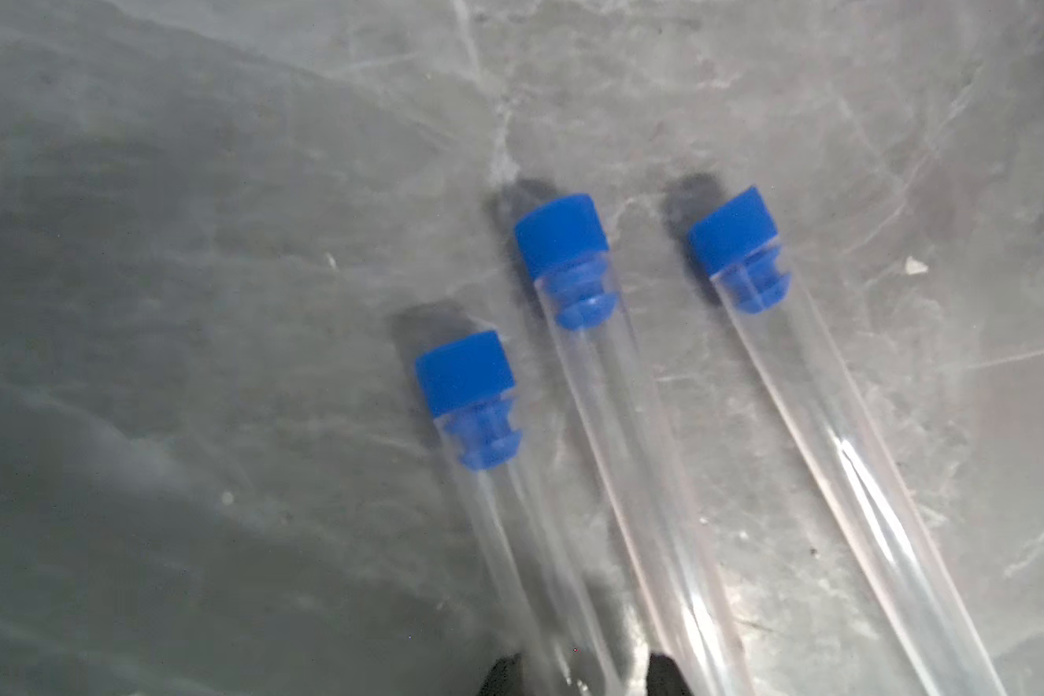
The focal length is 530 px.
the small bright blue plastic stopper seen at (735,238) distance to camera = 9.9 cm
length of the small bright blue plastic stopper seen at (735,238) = 2.0 cm
